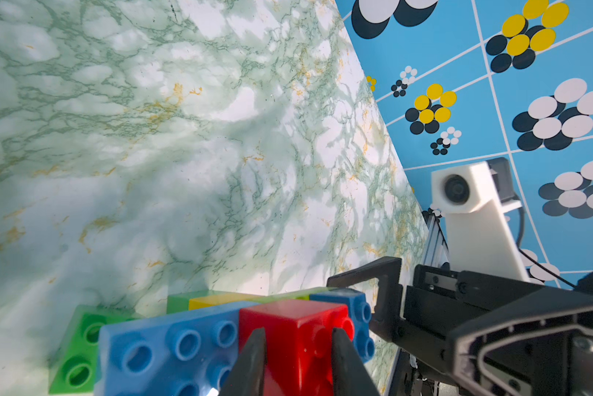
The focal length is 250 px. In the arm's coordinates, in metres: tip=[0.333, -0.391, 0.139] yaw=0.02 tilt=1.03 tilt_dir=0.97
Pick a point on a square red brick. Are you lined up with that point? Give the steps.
Square red brick: pixel (295, 340)
Spot straight below the gripper: (292, 342)
Gap right in the picture ~ -0.007 m
Gap up in the picture ~ 0.003 m
Picture right, in the arm's axes = (cos(yaw), sin(yaw)) = (cos(0.02), sin(0.02)) = (1.000, 0.020)
Picture up, in the arm's axes = (-sin(yaw), cos(yaw)) = (-0.020, 1.000)
Move = gap right * picture right + gap up * picture up = -0.007 * (1.000, 0.020) + 0.003 * (-0.020, 1.000) = (-0.007, 0.003) m
Target = tip + move = (0.333, -0.391) + (-0.007, 0.003) = (0.326, -0.388) m
Length of the move = sqrt((-0.007)**2 + 0.003**2) = 0.008 m
Lined up (within 0.02 m)? 0.008 < 0.02, so yes
